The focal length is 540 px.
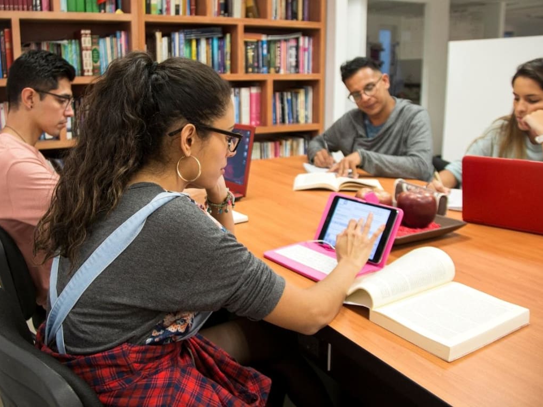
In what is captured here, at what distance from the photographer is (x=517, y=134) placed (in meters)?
2.37

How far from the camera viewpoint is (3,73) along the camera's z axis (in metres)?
3.21

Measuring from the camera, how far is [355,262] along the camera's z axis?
1267 mm

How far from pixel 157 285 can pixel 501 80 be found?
11.3 feet

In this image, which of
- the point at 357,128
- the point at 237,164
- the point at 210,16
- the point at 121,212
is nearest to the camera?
the point at 121,212

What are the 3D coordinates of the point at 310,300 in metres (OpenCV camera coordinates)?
(0.08, 0.20, 1.10)

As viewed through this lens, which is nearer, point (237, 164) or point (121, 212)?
point (121, 212)

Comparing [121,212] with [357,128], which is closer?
[121,212]

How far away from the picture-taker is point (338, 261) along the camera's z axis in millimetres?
1303

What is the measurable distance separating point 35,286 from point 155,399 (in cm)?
84

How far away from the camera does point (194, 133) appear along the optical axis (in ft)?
3.54

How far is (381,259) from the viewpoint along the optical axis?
138 centimetres

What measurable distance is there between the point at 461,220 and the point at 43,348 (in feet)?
4.19

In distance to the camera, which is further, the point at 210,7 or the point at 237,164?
the point at 210,7

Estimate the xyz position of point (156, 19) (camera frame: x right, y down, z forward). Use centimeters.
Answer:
(-75, -121, 350)

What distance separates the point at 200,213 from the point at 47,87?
4.37 ft

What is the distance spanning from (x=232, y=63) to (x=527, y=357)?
3329 mm

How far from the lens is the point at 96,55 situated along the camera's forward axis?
3437 mm

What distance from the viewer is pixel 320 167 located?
281cm

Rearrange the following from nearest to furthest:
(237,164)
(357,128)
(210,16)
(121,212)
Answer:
(121,212) → (237,164) → (357,128) → (210,16)

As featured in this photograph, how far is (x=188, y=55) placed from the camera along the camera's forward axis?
148 inches

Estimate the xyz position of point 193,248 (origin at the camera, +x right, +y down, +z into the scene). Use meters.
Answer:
(-0.14, 0.08, 0.97)

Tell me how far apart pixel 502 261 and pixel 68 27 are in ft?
10.2
